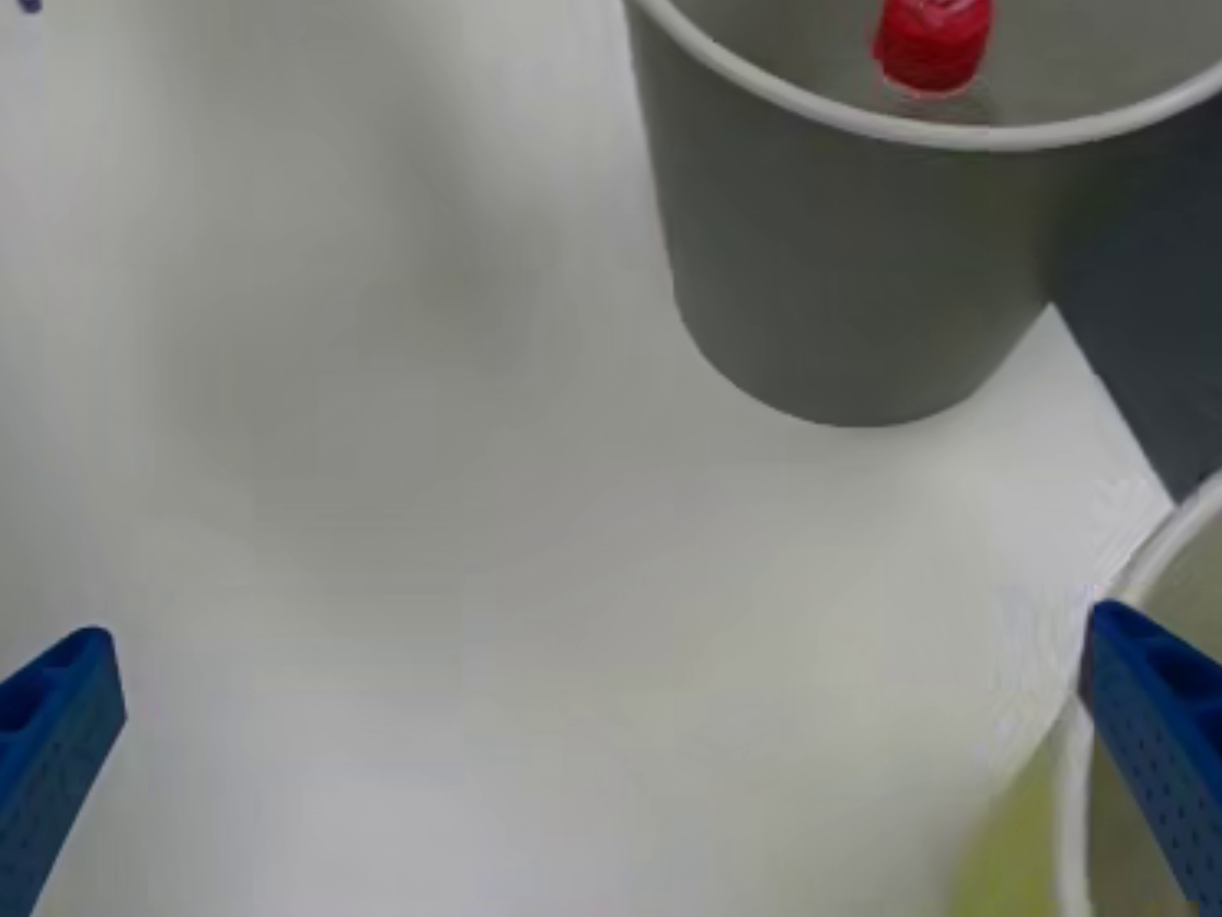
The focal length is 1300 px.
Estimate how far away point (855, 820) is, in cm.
45.5
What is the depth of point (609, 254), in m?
0.581
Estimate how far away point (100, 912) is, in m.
0.443
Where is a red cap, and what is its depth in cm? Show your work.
Position in the image: (931, 24)
Opposite edges: (881, 13), (986, 39)
Size in pixels = √((986 - 881)² + (39 - 13)²) = 108 px
True size ≈ 2.9 cm
Distance = focal length · true size / size in pixels = 1300 · 2.9 / 108 = 34.9 cm
